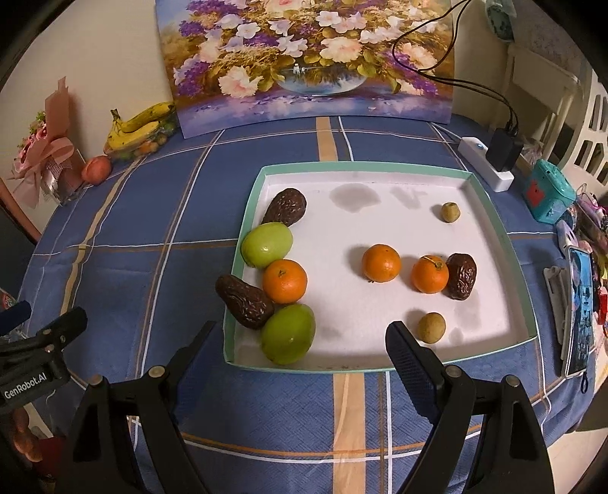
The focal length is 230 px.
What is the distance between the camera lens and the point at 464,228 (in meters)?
0.234

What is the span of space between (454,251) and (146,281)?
1.187ft

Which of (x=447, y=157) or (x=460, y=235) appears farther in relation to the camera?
(x=447, y=157)

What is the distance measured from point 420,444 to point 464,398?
141 millimetres

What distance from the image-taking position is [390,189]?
274 millimetres

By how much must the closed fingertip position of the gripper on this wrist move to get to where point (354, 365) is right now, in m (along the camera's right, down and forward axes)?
(0.042, 0.050, 0.047)

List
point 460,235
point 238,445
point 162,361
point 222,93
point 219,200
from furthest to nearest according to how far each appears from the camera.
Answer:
point 222,93
point 219,200
point 460,235
point 162,361
point 238,445

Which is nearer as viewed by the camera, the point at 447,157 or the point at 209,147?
the point at 447,157

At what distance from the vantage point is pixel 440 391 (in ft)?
0.195

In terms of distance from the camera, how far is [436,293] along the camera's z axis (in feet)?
0.650

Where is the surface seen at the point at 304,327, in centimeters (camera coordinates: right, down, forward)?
(0.1, 4.9, 16.8)

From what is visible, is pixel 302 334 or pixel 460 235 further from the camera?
pixel 460 235

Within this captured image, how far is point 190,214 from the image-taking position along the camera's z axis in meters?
0.286

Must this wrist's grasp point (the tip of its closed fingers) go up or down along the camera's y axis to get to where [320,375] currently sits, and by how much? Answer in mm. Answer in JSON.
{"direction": "down", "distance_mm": 58}

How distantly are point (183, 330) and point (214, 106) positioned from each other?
0.426 m

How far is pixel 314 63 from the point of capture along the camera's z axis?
0.315 m

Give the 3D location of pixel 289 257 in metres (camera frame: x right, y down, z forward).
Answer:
(-0.013, -0.003, 0.234)

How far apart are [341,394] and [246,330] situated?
9.9cm

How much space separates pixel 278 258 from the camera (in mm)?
211

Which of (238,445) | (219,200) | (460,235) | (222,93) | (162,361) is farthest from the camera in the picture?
(222,93)

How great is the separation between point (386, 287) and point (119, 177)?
0.579m

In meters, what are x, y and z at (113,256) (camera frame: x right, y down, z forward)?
(-0.286, -0.007, 0.266)

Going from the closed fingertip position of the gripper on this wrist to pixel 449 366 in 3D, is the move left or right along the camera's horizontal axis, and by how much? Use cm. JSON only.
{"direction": "right", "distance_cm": 5.4}

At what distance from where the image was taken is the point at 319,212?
262 millimetres

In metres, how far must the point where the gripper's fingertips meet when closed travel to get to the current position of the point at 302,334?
0.040

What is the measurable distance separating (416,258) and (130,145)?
1.976 feet

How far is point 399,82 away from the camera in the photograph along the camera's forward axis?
32.6 centimetres
